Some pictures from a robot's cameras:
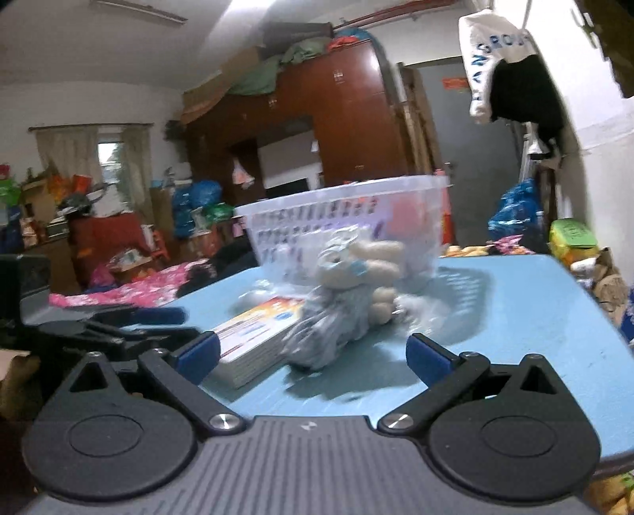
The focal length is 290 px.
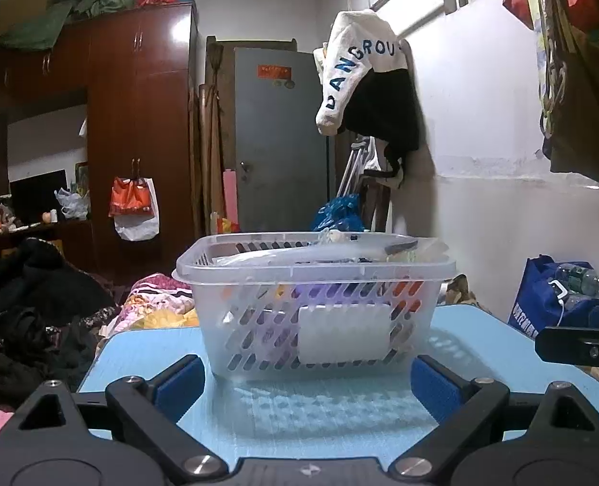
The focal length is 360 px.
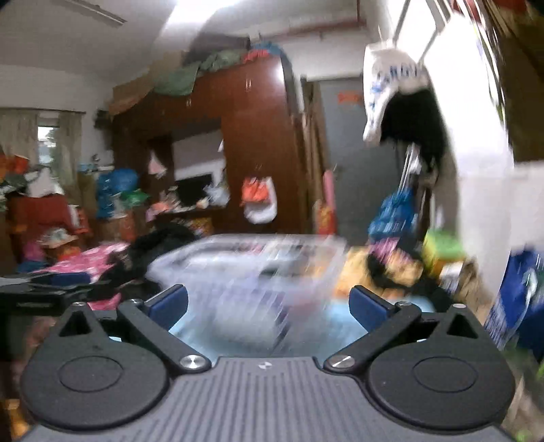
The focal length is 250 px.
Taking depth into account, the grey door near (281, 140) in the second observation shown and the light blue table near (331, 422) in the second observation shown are nine feet apart.
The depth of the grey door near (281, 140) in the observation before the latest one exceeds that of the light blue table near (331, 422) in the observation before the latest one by eight feet.
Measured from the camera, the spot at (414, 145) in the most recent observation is four feet away.
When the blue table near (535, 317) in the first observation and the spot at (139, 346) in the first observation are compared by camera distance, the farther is the blue table near (535, 317) in the first observation.
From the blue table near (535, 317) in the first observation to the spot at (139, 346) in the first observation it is one foot.
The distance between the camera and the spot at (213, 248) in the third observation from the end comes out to ten feet.
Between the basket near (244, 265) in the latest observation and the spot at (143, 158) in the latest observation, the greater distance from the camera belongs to the spot at (143, 158) in the latest observation.
